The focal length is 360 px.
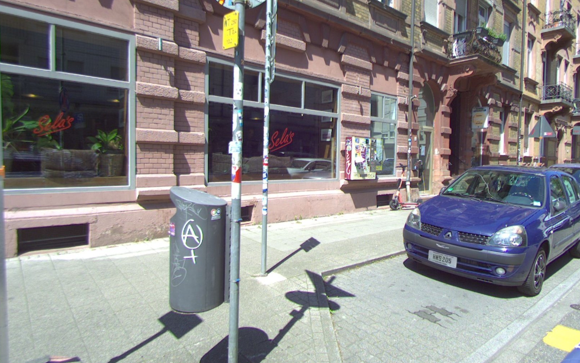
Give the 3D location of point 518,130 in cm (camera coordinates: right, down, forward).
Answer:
(1065, -227, 1622)

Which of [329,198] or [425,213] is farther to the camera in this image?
[329,198]

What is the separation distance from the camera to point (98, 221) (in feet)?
17.2

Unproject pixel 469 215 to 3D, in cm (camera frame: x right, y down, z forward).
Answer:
(214, 39, 420)

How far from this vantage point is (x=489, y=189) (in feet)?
19.3

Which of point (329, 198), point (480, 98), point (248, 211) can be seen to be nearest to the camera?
point (248, 211)

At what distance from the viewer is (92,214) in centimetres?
521

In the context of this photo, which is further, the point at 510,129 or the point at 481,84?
the point at 510,129

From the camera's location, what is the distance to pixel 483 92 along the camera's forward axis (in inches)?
523

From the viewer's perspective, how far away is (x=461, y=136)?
12.8 meters

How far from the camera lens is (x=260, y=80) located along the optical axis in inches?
167

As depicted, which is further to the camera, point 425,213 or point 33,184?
point 33,184

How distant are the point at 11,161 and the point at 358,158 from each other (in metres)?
6.57

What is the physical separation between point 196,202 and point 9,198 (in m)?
2.56

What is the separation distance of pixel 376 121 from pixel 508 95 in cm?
853

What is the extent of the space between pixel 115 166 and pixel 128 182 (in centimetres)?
34

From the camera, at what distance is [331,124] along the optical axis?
8.64 metres

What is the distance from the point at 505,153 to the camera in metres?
15.9

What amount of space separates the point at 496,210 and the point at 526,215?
308mm

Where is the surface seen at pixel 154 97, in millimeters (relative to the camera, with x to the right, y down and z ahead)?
(-2159, -1289, 5728)

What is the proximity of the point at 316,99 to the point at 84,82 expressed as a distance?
5.28 meters

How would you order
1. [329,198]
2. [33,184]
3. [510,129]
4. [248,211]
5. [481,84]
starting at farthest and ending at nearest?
[510,129] → [481,84] → [329,198] → [248,211] → [33,184]

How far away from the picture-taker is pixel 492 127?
14086 mm
